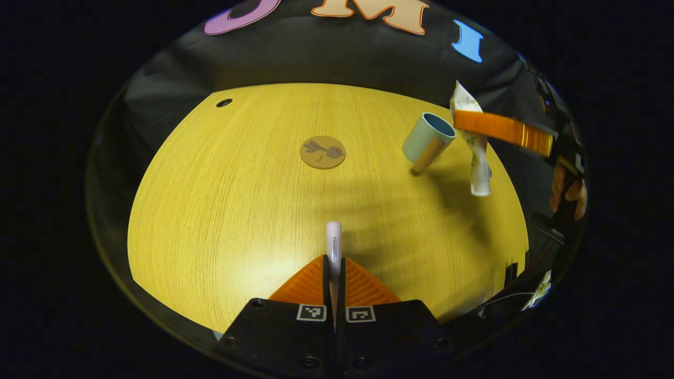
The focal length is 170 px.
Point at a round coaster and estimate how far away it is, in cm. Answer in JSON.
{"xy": [323, 152], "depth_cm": 28.3}
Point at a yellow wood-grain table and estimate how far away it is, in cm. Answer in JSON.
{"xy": [220, 210], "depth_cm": 20.9}
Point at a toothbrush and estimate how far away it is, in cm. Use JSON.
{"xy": [334, 246], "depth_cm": 14.1}
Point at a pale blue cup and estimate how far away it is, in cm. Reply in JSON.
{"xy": [427, 138], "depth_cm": 24.1}
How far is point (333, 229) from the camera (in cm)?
14.6
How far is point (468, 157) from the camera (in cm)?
36.4
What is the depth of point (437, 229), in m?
0.240
